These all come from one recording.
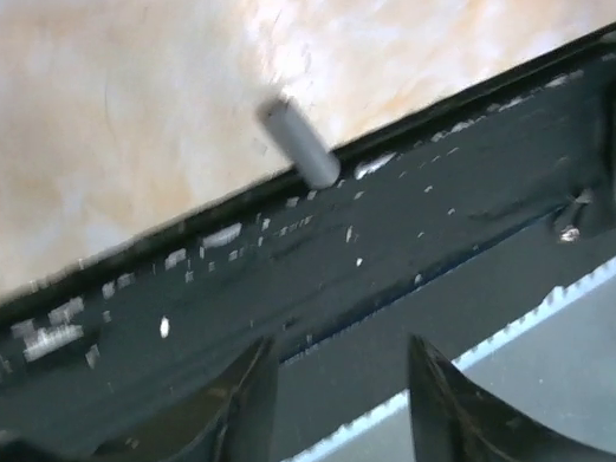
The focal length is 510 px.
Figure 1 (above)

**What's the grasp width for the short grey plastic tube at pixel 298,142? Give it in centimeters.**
The short grey plastic tube at pixel 298,142: about 1.4 cm.

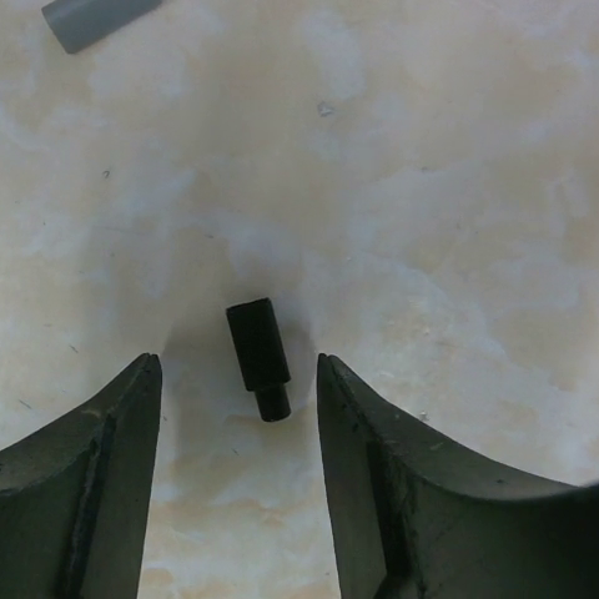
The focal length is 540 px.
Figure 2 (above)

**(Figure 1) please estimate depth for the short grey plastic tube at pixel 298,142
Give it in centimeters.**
Looks like 17.6 cm.

